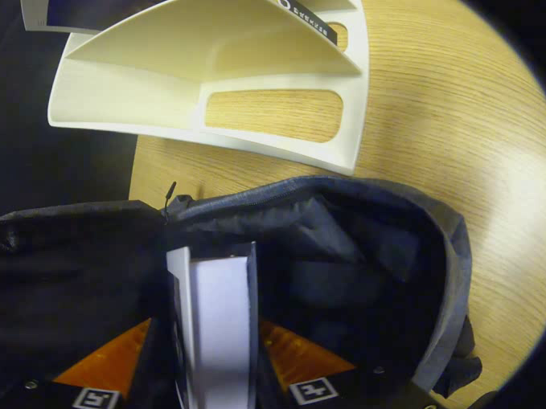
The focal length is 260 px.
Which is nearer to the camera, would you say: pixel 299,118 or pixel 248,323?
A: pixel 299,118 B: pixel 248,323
B
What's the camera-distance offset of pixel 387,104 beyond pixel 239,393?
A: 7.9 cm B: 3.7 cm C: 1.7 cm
A
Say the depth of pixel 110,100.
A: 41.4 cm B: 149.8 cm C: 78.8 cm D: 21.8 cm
D
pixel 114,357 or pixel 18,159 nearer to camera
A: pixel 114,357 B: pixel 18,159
A
